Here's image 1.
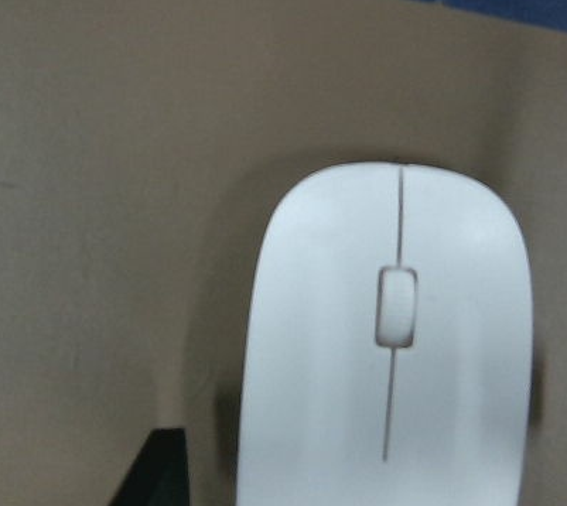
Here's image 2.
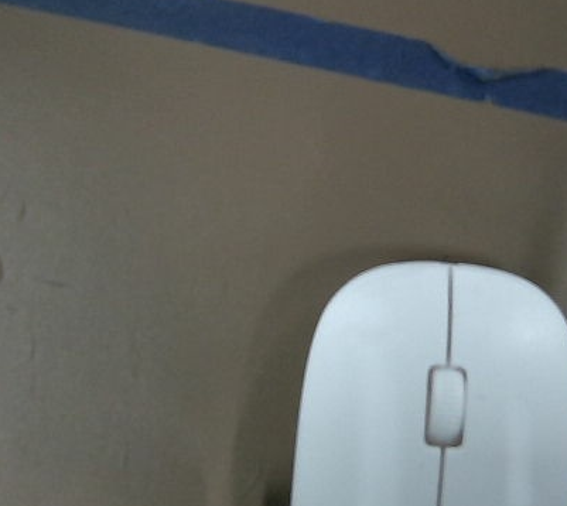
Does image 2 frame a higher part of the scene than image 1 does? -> Yes
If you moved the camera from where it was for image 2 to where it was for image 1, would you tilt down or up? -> Down
